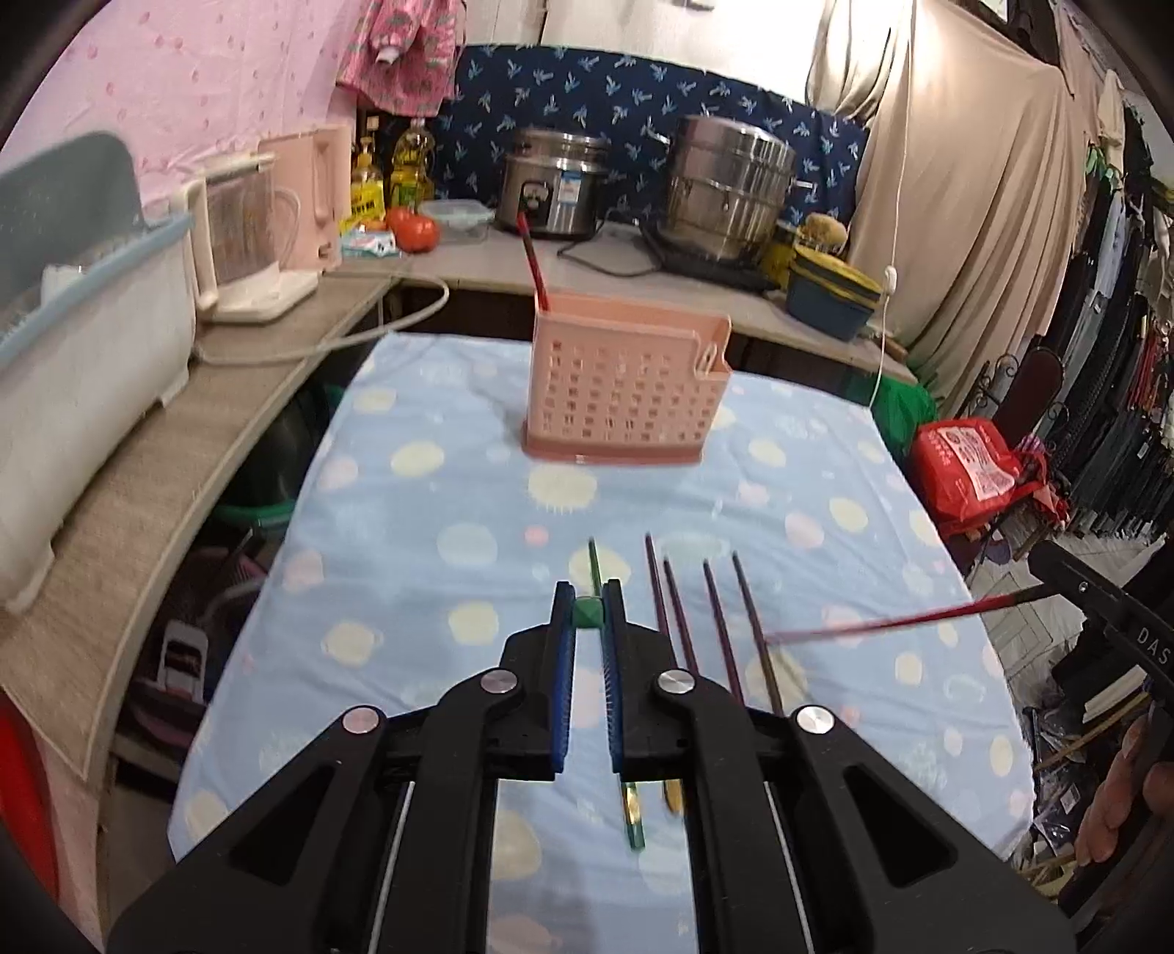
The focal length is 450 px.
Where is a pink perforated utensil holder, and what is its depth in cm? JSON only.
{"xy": [629, 382], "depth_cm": 38.4}
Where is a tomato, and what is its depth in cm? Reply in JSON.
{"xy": [417, 233], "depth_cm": 71.9}
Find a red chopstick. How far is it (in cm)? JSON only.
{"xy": [544, 299], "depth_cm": 37.3}
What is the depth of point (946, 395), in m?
1.117
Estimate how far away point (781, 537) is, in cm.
40.0
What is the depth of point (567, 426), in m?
0.414
